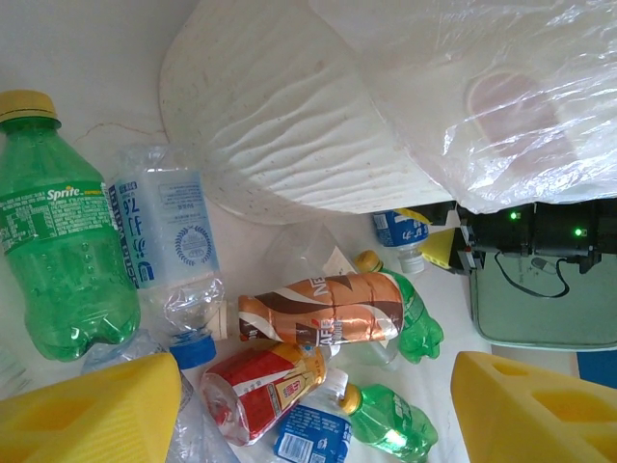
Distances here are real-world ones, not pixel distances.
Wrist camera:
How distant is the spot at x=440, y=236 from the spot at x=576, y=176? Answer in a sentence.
I'd say 34.3 centimetres.
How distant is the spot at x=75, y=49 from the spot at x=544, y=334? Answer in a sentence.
I'd say 69.7 centimetres.
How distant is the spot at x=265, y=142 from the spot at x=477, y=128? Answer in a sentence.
I'd say 13.3 centimetres.
